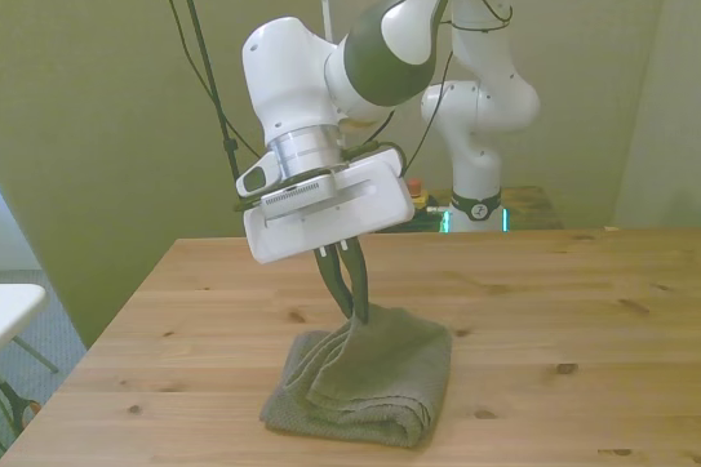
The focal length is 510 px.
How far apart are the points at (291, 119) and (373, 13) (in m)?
0.137
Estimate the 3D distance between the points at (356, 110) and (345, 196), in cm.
10.3
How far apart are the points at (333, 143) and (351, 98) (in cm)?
5.6
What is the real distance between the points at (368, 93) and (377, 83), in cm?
2.2
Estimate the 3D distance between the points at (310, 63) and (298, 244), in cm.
20.0
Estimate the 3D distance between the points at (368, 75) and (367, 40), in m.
0.033
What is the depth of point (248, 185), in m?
0.575
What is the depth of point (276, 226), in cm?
59.0
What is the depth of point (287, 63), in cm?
53.7
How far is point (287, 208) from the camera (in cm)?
58.6
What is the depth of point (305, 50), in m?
0.552
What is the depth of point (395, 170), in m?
0.559
